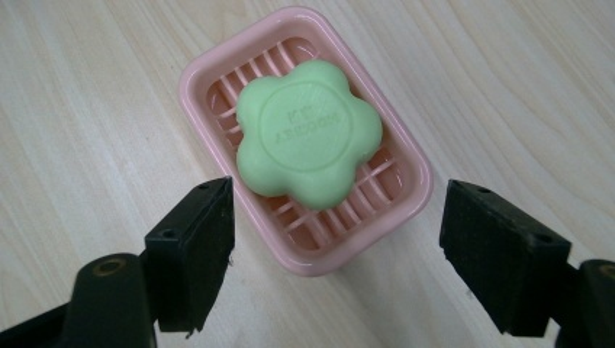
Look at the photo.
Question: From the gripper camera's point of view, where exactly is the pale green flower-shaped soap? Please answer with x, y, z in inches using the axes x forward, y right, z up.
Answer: (5.1, 0.1, 0.8)

